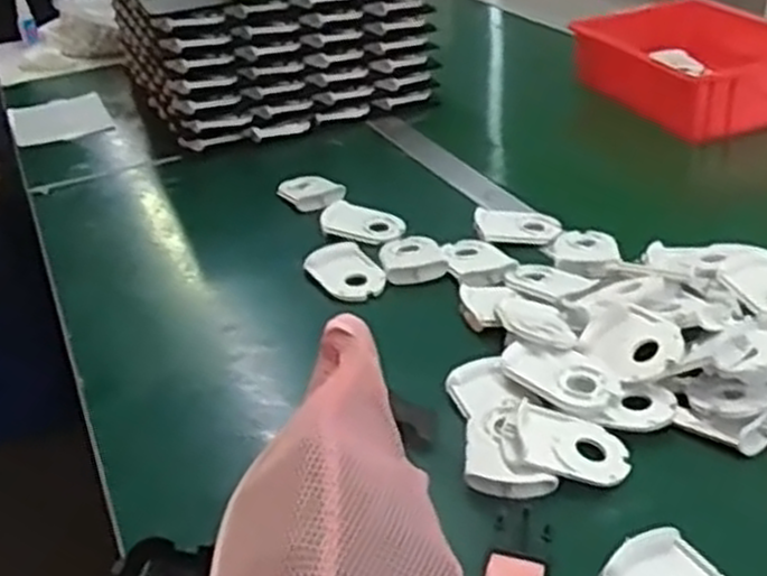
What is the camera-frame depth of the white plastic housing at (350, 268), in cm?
84.6
